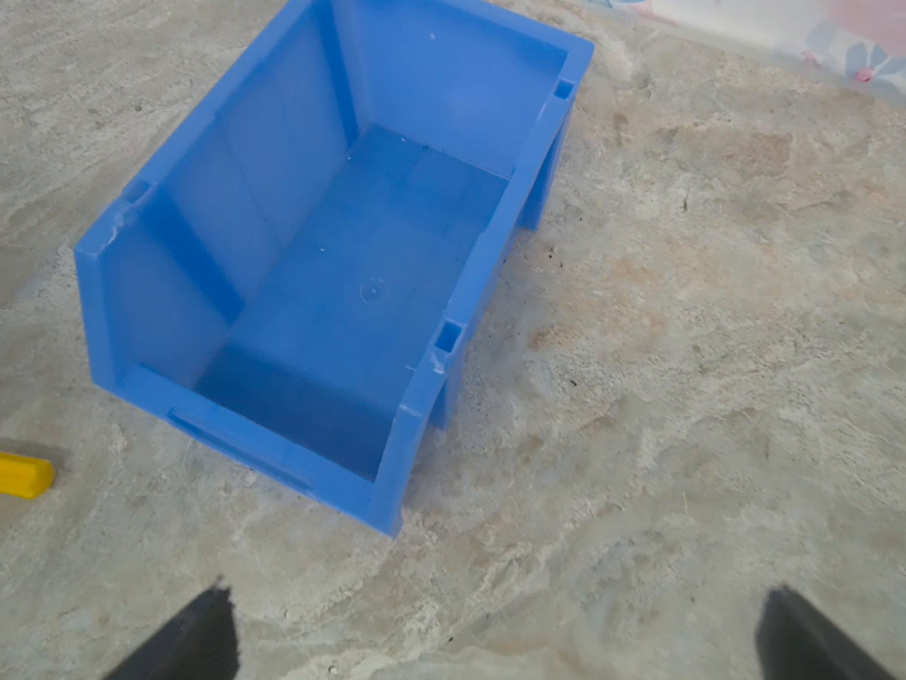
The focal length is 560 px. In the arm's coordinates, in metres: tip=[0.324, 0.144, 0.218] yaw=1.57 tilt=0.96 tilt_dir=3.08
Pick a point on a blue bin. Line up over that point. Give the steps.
Blue bin: at (290, 264)
Going straight down, the gripper lands at: (477, 623)
Error right in the image ≈ -0.124 m
Error up in the image ≈ 0.181 m
Image right, in the arm's axes = (cos(yaw), sin(yaw)) = (cos(1.57), sin(1.57)) = (0.001, 1.000)
Image up, in the arm's axes = (-sin(yaw), cos(yaw)) = (-1.000, 0.001)
Move = error right * image right + error up * image up = -0.124 * (0.001, 1.000) + 0.181 * (-1.000, 0.001) = (-0.181, -0.124) m
Target = tip + move = (0.324, 0.144) + (-0.181, -0.124) = (0.143, 0.020) m
Length of the move = sqrt((-0.181)^2 + (-0.124)^2) = 0.219 m
Lined up before moving (within 0.02 m)? 0.219 >= 0.02, so no
